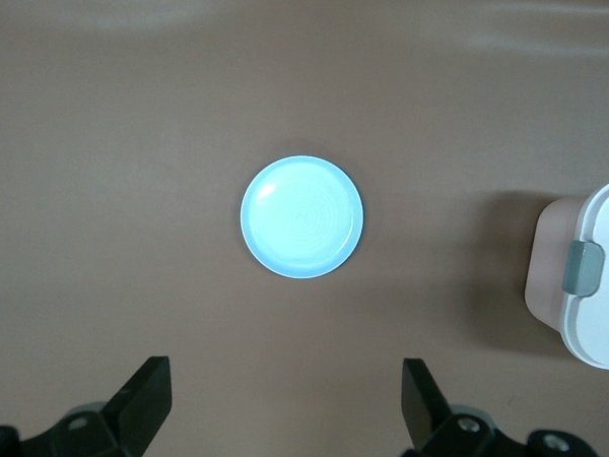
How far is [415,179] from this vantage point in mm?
611

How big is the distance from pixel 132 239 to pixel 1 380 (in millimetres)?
316

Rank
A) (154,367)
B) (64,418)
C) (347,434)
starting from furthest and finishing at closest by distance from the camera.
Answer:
(347,434) > (154,367) > (64,418)

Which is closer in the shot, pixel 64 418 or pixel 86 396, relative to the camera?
pixel 64 418

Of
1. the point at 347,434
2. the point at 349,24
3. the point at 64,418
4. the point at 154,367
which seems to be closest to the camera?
the point at 64,418

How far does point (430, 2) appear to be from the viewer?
0.594m

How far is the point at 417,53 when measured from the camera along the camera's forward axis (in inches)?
23.58

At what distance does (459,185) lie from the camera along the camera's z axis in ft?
2.003

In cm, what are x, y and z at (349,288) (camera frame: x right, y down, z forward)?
(7.2, 9.6, 62.2)

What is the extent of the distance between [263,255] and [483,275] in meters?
0.350

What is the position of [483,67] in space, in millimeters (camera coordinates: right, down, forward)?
(276, -248, 599)

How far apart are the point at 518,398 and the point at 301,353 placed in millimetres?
362

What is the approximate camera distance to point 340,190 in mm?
605

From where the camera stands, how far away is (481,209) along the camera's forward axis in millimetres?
612

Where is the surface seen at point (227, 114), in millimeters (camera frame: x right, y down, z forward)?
(-118, -175, 607)

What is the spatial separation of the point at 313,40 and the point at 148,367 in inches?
22.56

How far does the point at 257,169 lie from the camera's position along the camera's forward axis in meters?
0.612

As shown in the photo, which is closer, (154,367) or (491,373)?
(154,367)

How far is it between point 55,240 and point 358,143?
0.500 meters

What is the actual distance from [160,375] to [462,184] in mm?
569

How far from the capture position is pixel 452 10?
595mm

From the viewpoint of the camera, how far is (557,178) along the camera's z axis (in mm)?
608
